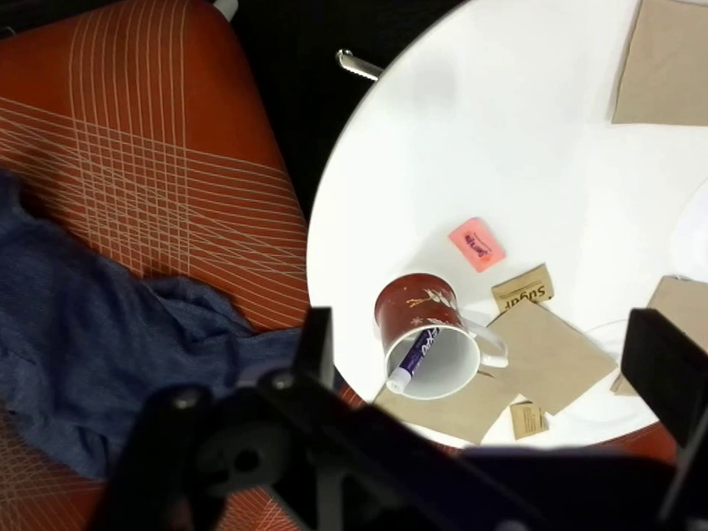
What's the z-distance of the cup at <414, 306> from the camera? A rough figure will do. 52 centimeters
What's the z-distance of the point at <150, 190> from the camera? A rough figure will do. 79 centimeters
What's the z-distance of the point at <561, 65> from the camera? A rough figure will do. 47 centimeters
What's the z-distance of the point at <228, 295> from the camera? A rough figure will do. 89 centimeters
What's the z-distance of the point at <414, 436> from the camera? A rough figure will do. 9 centimeters
